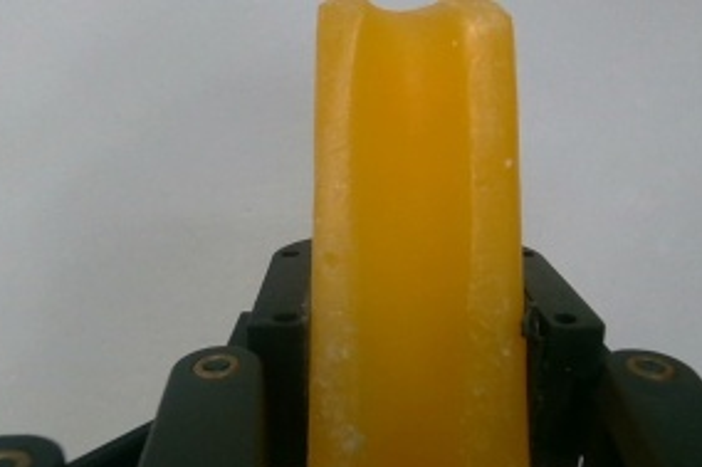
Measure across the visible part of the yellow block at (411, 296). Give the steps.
True size ≈ 3.3 cm
Edge pixels: (312, 296), (522, 296)
Size in pixels = 522 - 312 = 210 px
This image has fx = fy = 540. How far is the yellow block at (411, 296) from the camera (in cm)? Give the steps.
Distance = focal length × true size / size in pixels = 540 × 3.3 / 210 = 8.5 cm
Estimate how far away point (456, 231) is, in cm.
8.5
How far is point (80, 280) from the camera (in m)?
0.172
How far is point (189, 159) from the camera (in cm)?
18.4
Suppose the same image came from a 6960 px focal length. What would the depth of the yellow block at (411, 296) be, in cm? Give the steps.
Distance = focal length × true size / size in pixels = 6960 × 3.3 / 210 = 109.4 cm
